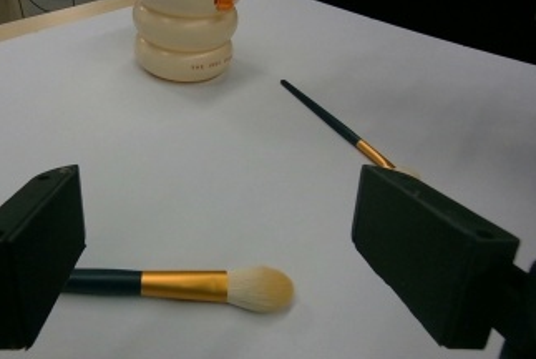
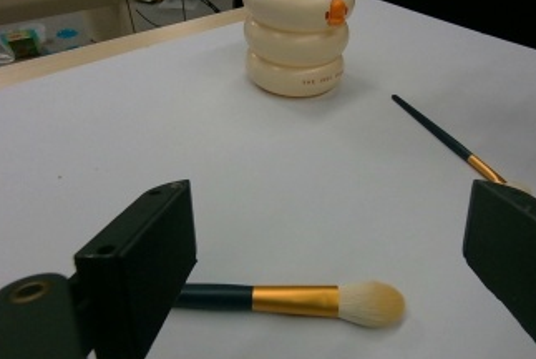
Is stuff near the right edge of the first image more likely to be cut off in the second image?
yes
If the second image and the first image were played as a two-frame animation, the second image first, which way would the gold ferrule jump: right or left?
left
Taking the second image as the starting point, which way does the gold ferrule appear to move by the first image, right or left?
left
